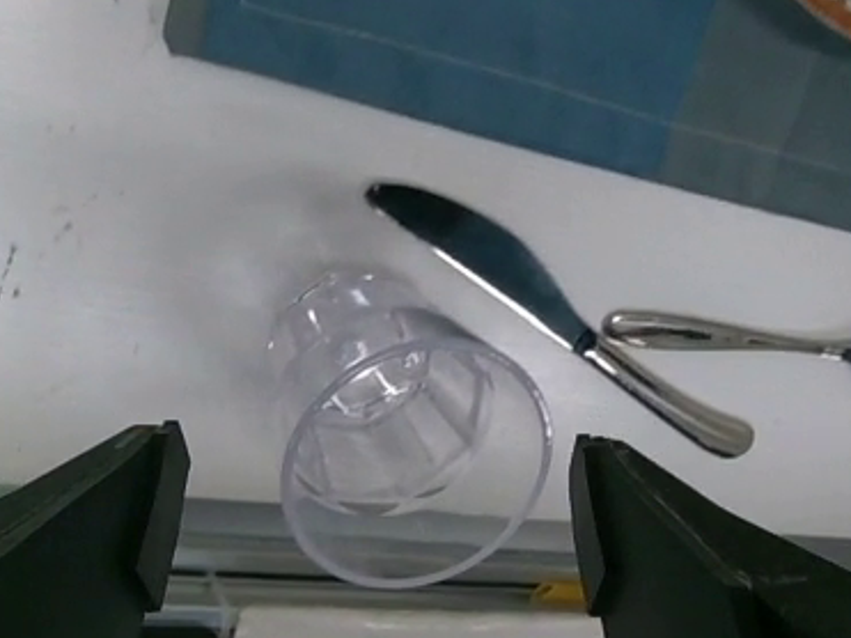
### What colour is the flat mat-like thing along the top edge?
Blue, with greyish parts

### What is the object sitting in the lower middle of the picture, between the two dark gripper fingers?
It is a clear, see-through cup.

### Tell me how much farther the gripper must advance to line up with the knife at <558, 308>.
16.0 cm

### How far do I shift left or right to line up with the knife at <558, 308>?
6.5 cm right

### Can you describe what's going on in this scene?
A robot gripper's two dark fingers reach in from the bottom corners, on either side of a transparent cup on a white surface. A knife lies to the right of the cup, with the handle of another piece of metal cutlery beside it. A blue and grey mat runs across the top, with the edge of an orange-brown item just visible in the top right corner.

